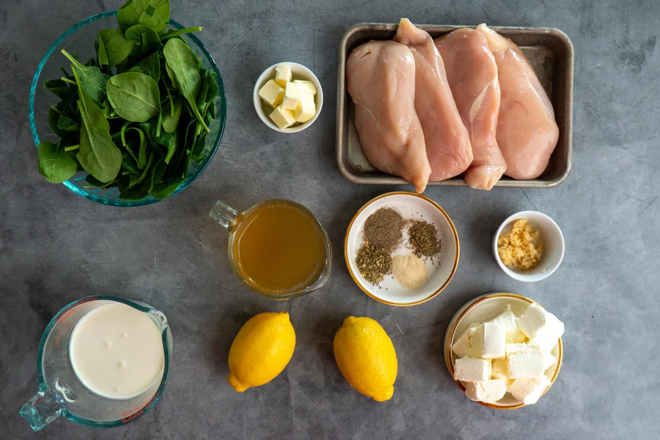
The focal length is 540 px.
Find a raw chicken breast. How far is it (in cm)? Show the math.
Location: (436, 105)
Edges: (407, 18), (455, 174)
Span in pixels = sqrt((455 - 407)^2 + (174 - 18)^2) = 163 px
Physical span: about 16.8 cm
Depth = focal length * physical span / span in pixels = 540 * 16.8 / 163 = 55.7 cm
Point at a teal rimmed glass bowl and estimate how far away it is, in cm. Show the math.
Location: (84, 51)
Edges: (39, 63), (211, 156)
Span in pixels = sqrt((211 - 39)^2 + (156 - 63)^2) = 196 px
Physical span: about 18.9 cm
Depth = focal length * physical span / span in pixels = 540 * 18.9 / 196 = 52.1 cm
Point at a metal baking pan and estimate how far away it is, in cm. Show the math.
Location: (532, 47)
Edges: (336, 114), (572, 90)
Span in pixels = sqrt((572 - 336)^2 + (114 - 90)^2) = 237 px
Physical span: about 25.6 cm
Depth = focal length * physical span / span in pixels = 540 * 25.6 / 237 = 58.3 cm
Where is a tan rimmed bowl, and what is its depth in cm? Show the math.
Location: (488, 313)
Edges: (468, 301), (542, 395)
Span in pixels = sqrt((542 - 468)^2 + (395 - 301)^2) = 120 px
Physical span: about 13.1 cm
Depth = focal length * physical span / span in pixels = 540 * 13.1 / 120 = 59.0 cm
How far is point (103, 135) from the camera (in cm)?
45.9
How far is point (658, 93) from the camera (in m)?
0.611
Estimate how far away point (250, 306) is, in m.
0.603
